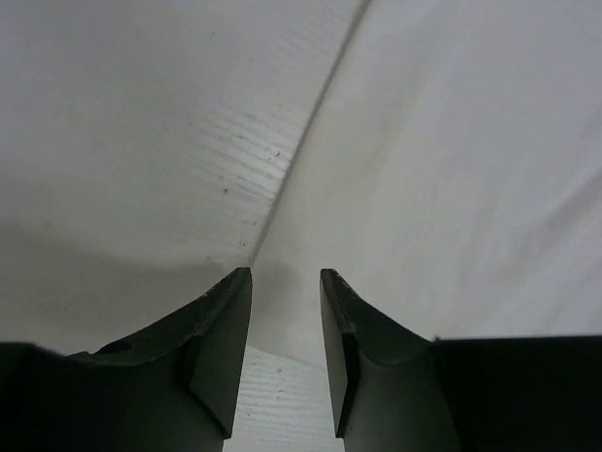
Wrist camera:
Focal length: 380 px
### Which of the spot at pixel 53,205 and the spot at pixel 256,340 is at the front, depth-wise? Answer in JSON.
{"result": "spot at pixel 53,205"}

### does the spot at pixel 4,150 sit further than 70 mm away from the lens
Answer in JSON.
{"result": true}

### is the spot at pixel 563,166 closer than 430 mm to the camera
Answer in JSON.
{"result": true}

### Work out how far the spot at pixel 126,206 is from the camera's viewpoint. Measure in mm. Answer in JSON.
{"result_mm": 149}

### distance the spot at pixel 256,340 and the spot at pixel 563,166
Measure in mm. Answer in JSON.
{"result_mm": 222}

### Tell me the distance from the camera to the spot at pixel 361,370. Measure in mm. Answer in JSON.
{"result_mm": 57}

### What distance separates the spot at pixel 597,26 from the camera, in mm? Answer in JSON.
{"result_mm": 246}

